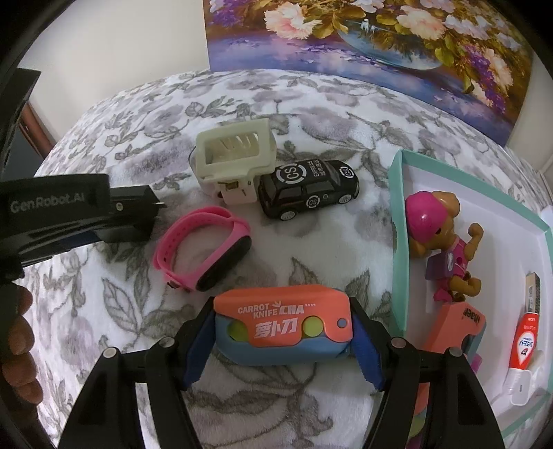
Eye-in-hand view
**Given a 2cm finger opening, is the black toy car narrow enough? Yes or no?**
no

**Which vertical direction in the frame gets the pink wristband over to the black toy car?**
up

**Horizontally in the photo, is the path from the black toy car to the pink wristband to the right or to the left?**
left

